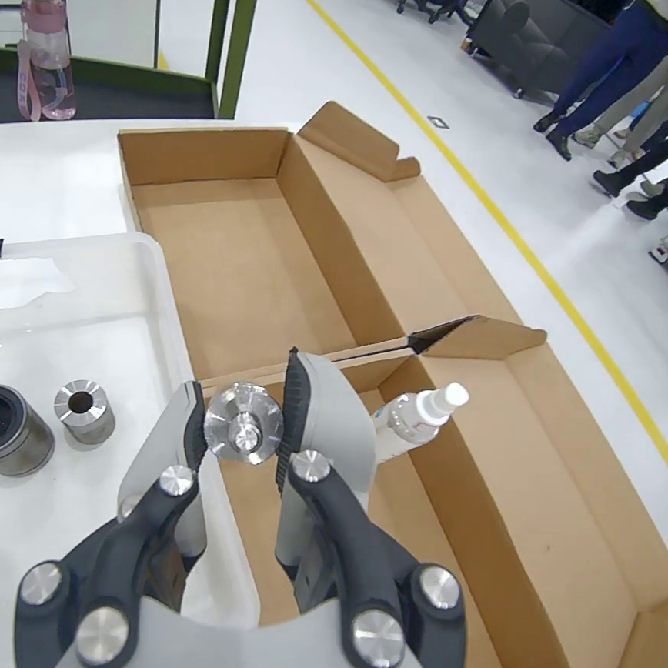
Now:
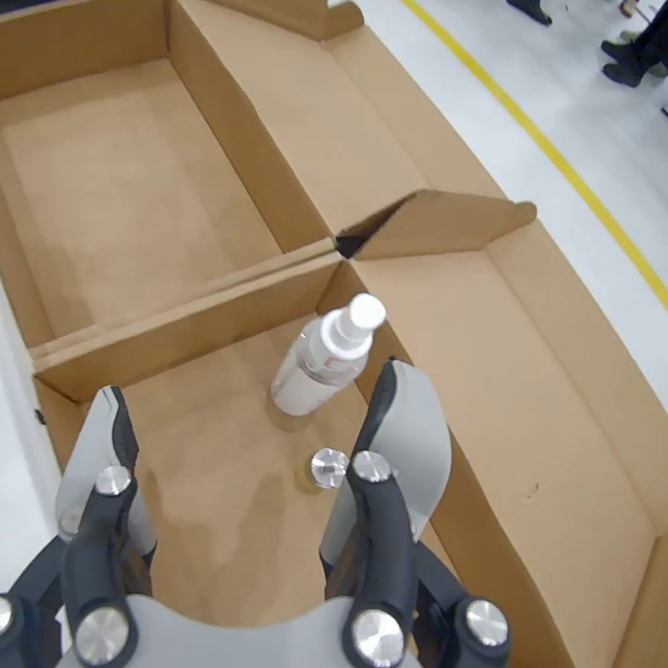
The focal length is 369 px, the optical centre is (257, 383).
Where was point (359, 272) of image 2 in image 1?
[424, 364]
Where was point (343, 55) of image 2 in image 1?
[403, 195]
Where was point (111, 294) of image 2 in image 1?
[224, 350]
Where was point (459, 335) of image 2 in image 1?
[490, 422]
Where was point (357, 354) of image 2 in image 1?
[440, 422]
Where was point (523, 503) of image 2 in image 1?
[540, 558]
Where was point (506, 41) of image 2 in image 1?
[513, 182]
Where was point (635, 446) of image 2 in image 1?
[621, 533]
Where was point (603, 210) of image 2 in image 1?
[591, 334]
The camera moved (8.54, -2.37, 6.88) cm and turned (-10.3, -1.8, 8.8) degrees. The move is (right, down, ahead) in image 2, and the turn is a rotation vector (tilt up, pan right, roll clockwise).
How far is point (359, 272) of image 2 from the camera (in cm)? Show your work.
In image 1: (424, 364)
Lens distortion: small
Corrected for the turn = (424, 364) rotated by (10.3, 1.8, -8.8) degrees = (434, 268)
Disparity in x = 434 − 359 = 75 px
Pixels from centre = 434 − 257 = 177 px
Depth = (focal length × move right − pixels from centre × move ahead) ÷ disparity = (369 × 8.54 − 177 × 6.88) ÷ 75 = (3151.26 − 1217.76) ÷ 75 = 1933.5 ÷ 75 = 25.8 cm
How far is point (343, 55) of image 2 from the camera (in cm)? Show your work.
In image 1: (403, 195)
Lens distortion: too large to triangulate
Depth ≈ 42.1 cm
